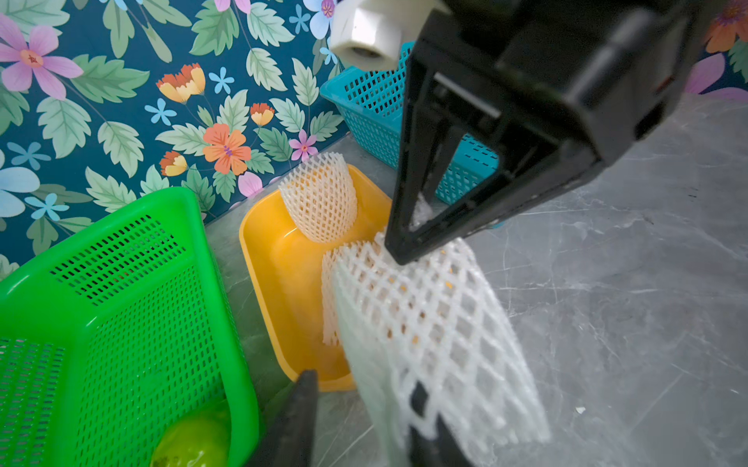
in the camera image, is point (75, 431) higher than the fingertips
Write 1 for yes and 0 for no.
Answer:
0.
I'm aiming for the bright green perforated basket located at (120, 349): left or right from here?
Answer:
Left, as far as I can tell.
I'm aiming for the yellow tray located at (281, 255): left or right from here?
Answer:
Left, as far as I can tell.
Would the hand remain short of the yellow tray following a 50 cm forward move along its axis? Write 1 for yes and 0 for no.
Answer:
0
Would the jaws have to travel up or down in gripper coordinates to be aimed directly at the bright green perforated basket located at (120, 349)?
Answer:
It's down in the gripper's frame.
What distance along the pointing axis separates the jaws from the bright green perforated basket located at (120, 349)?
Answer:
Around 16.5 cm forward.
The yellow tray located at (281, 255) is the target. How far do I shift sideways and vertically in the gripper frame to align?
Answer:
Shift 10.8 cm left and 9.5 cm down.
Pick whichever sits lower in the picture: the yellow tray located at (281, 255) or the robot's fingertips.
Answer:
In the picture, the robot's fingertips appear lower than the yellow tray located at (281, 255).
